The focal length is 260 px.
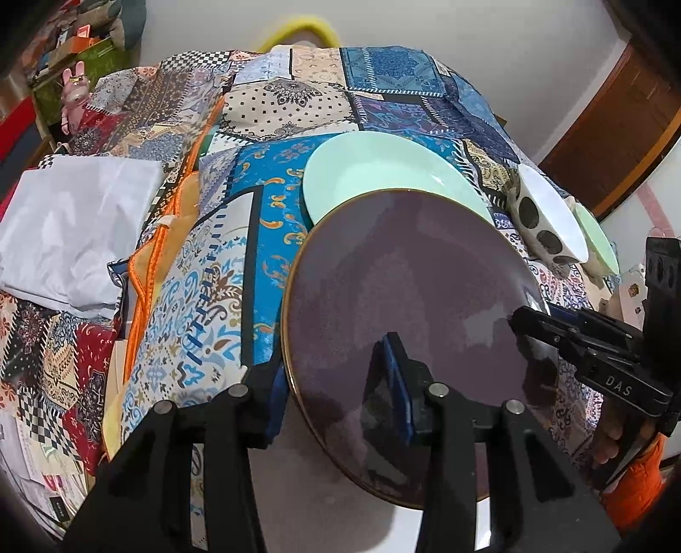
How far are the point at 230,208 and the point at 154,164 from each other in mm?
293

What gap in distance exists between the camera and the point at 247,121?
35.7 cm

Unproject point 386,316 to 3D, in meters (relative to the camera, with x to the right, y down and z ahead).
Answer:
(0.023, 0.021, 0.132)

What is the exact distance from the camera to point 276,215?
0.574 feet

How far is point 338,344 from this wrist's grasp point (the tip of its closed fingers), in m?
0.016

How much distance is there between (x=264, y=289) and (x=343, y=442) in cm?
9.3

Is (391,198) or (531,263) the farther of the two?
(531,263)

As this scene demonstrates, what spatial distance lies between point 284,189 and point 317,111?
29.6cm

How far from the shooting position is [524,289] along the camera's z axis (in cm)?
17.1

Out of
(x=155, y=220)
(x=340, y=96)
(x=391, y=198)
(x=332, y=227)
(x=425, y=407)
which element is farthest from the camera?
(x=340, y=96)

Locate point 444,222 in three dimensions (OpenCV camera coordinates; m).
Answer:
(0.073, -0.037, 0.172)

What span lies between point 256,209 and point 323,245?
0.248 feet

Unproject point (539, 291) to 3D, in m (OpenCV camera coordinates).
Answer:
(0.160, 0.013, 0.168)

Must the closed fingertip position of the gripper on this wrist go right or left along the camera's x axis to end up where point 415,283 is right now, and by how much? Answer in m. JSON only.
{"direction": "right", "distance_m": 0.043}

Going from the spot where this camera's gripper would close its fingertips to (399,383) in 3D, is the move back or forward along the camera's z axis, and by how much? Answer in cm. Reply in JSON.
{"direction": "back", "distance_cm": 4.7}

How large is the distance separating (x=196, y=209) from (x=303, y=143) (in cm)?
15.3

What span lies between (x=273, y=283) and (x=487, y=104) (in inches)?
33.93

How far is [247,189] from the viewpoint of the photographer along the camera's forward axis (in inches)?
7.41

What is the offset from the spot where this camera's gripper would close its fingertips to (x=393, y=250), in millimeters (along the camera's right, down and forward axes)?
(31, -49, 19)

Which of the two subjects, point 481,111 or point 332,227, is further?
point 481,111

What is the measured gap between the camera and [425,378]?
0.082m

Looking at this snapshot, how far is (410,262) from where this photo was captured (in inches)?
5.96

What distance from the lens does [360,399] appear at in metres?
0.106

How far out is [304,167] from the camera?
0.671 feet

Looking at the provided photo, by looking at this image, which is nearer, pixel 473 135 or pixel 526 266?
pixel 526 266

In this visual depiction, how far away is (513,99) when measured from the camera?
4.124ft

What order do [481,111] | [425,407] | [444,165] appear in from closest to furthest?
[425,407]
[444,165]
[481,111]
